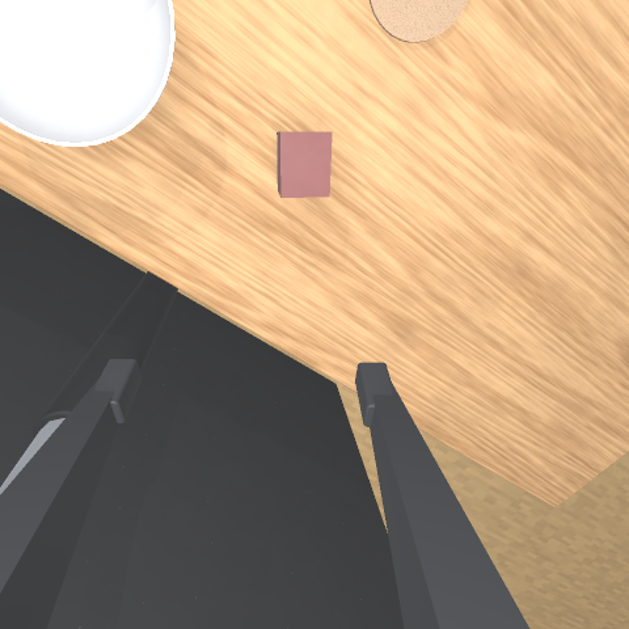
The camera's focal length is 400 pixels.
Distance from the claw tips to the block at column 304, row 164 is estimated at 28.6 cm.
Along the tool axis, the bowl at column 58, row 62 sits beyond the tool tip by 32.9 cm.
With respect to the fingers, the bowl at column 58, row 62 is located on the left.
